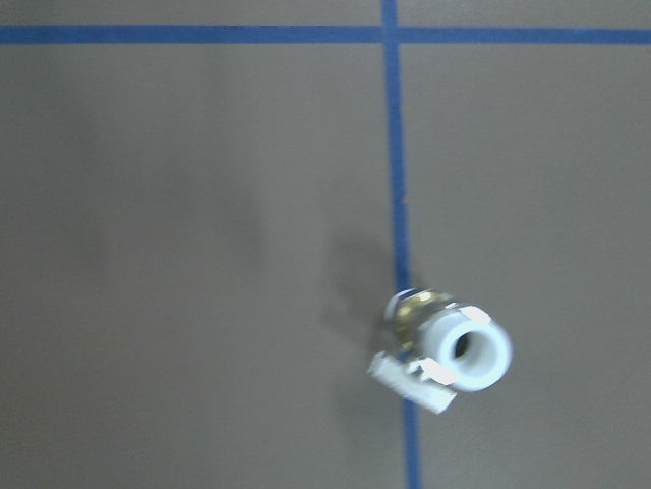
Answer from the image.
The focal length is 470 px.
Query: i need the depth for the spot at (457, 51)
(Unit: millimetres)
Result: About 303 millimetres from the camera.
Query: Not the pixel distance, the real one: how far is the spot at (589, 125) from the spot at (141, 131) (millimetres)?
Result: About 290 millimetres apart.
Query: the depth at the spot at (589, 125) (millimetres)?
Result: Somewhere near 316 millimetres.
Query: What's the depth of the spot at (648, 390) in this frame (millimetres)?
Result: Looks like 334 millimetres.
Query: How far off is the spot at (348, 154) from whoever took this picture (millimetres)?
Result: I'd estimate 300 millimetres.
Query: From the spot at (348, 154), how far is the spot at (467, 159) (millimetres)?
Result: 79 millimetres
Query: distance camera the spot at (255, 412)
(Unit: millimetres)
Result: I'd say 305 millimetres.
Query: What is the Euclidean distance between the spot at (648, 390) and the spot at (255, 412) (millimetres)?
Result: Close to 276 millimetres.
